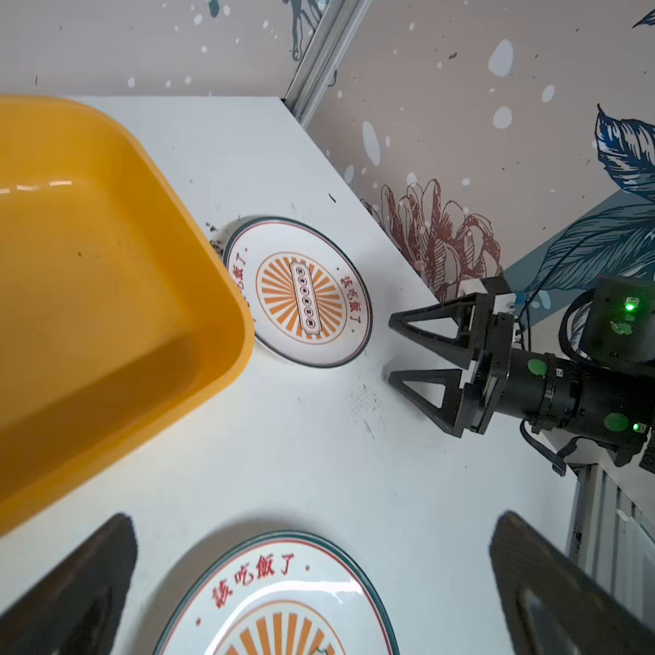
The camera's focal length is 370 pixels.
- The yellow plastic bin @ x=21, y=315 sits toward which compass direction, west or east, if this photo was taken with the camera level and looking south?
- east
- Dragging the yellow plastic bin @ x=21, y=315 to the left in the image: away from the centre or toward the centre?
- away from the centre
